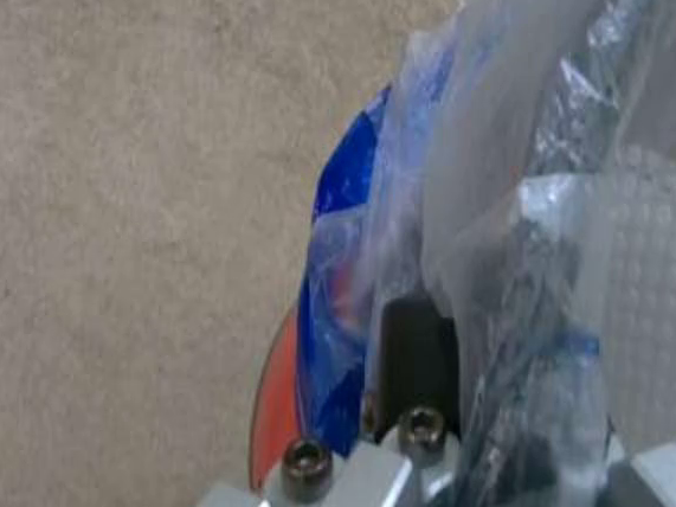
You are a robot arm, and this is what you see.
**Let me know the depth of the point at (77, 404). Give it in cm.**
38.0 cm.

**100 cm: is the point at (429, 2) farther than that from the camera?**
No.

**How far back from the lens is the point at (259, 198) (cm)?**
46.2 cm.

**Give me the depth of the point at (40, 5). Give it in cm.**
45.8 cm.

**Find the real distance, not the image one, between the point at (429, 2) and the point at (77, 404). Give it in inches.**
16.2 in.

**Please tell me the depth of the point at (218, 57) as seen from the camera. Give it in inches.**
19.3 in.

